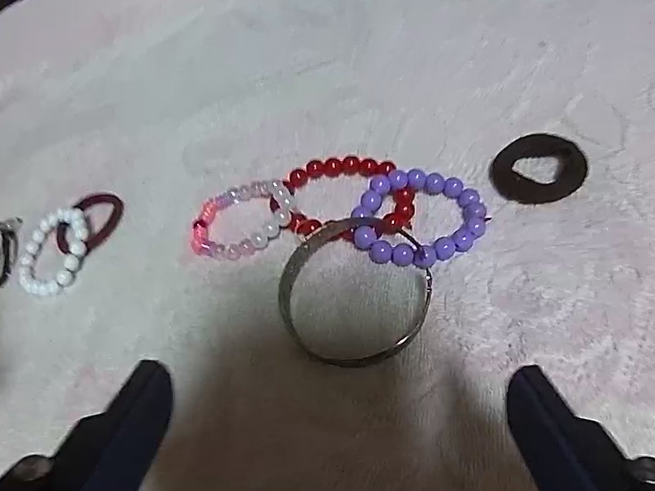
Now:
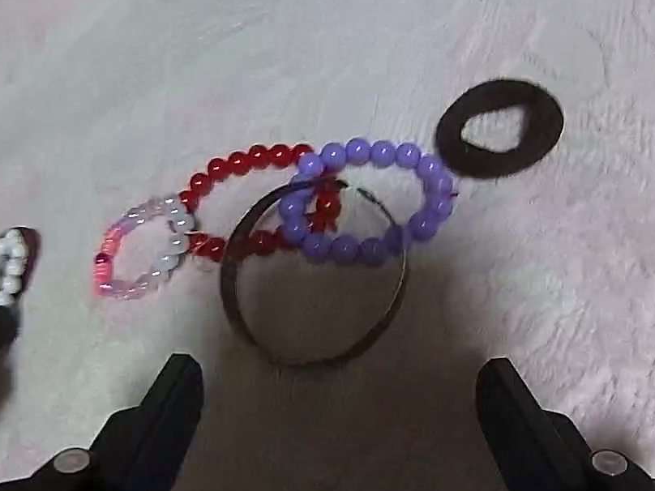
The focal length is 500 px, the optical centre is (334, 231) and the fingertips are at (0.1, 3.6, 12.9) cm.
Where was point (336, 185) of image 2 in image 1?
[411, 195]
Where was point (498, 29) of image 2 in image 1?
[543, 97]
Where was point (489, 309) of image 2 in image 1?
[527, 290]
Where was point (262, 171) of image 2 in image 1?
[350, 176]
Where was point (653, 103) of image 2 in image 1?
out of view
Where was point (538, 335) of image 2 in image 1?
[561, 311]
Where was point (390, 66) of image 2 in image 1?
[457, 113]
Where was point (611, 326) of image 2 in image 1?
[613, 310]
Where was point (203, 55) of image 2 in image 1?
[292, 80]
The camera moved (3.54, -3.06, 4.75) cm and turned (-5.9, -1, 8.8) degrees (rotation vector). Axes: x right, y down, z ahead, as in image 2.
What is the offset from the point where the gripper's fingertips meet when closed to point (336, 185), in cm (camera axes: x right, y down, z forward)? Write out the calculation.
Match in image 1: (411, 195)
Lens distortion: small
Without the rotation = (411, 195) rotated by (5.9, 1, -8.8) degrees = (411, 130)
Disparity in x = 411 - 336 = 75 px
Pixels from centre = 411 - 334 = 77 px
Depth = (focal length * move right - pixels from centre * move ahead) / disparity = (500 * 3.54 - 77 * 4.75) / 75 = (1770 - 365.75) / 75 = 1404.25 / 75 = 18.7 cm
Right of the camera = (x - centre x) * depth / focal length = (336 - 334) * 18.7 / 500 = 0.1 cm
Down from the camera = (y - centre y) * depth / focal length = (185 - 231) * 18.7 / 500 = -1.7 cm
From the fingertips = (right, down, depth) - fingertips = (0.1, -1.7, 18.7) - (0.1, 3.6, 12.9) = (0.0, -5.3, 5.8) cm
Would the fingertips close on that exact spot? no
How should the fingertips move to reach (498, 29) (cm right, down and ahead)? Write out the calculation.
Match in image 1: (543, 97)
Lens distortion: too large to triangulate
Depth ≈ 20.0 cm
Right of the camera ≈ 7.2 cm
Down from the camera ≈ -8.9 cm
From the fingertips = (right, down, depth) - fingertips = (7.2, -8.9, 20.0) - (0.1, 3.6, 12.9) = (7.1, -12.5, 7.1) cm
Would the fingertips close on that exact spot? no
